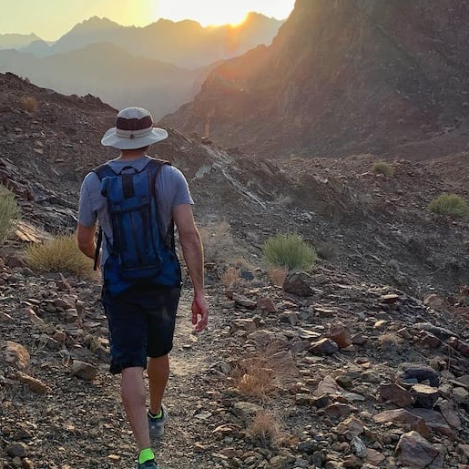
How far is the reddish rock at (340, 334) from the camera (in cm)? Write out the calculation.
Edge pixels: (330, 326), (350, 345)
Physical size ~ 24.4 cm
Apparent size = sqrt((350 - 330)**2 + (345 - 326)**2) = 28 px
Focal length ~ 580 px
Distance from the camera = focal length * physical size / apparent size = 580 * 24.4 / 28 = 505.4 cm
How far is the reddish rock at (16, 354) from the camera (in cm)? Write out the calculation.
Edge pixels: (17, 342), (17, 369)
Physical size ~ 18.9 cm
Apparent size = 369 - 342 = 27 px
Distance from the camera = focal length * physical size / apparent size = 580 * 18.9 / 27 = 406.0 cm
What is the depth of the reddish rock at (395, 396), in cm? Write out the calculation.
Edge pixels: (378, 387), (412, 401)
Physical size ~ 26.5 cm
Apparent size = sqrt((412 - 378)**2 + (401 - 387)**2) = 37 px
Distance from the camera = focal length * physical size / apparent size = 580 * 26.5 / 37 = 415.4 cm
